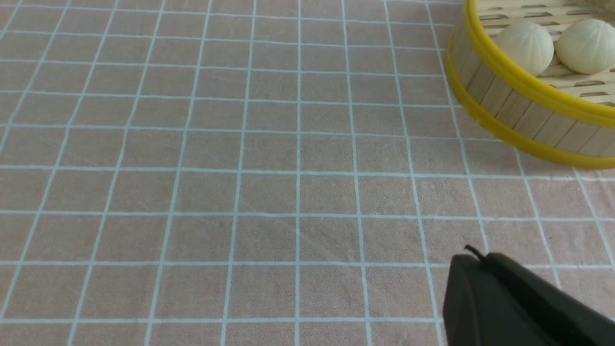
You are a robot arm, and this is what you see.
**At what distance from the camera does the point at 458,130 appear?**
15.3 inches

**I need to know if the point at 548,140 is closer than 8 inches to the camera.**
nope

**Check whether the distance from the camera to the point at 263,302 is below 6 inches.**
nope

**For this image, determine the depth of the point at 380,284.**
12.0 inches

